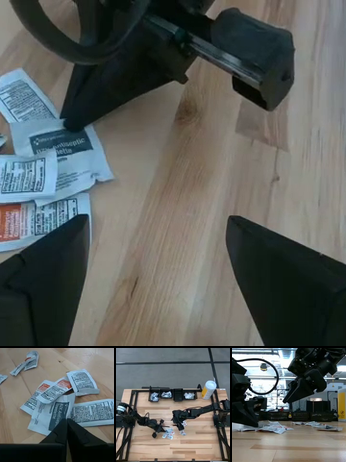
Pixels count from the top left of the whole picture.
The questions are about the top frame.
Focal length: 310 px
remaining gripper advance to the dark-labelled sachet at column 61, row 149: 9.2 cm.
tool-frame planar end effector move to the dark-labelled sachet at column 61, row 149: Left: 5.2 cm / up: 0.1 cm.
